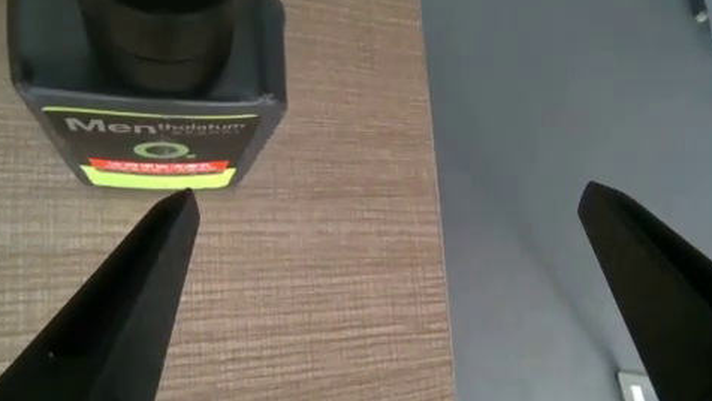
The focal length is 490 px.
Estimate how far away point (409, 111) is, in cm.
27.2
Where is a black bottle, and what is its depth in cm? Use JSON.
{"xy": [145, 36], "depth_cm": 10.6}
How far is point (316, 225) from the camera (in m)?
0.239
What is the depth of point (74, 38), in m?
0.123
